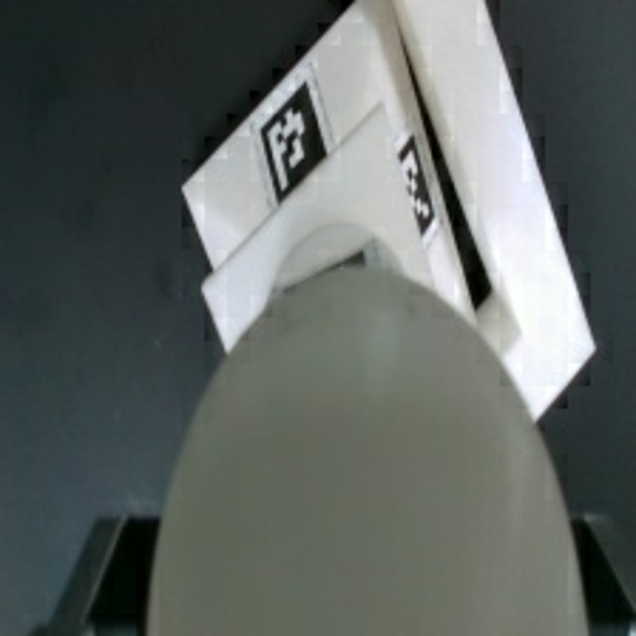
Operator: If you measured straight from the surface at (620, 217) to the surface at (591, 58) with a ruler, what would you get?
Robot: about 4 centimetres
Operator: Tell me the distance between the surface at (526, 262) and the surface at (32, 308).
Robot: about 19 centimetres
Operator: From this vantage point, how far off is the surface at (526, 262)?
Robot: about 15 centimetres
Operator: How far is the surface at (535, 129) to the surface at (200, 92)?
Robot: about 13 centimetres
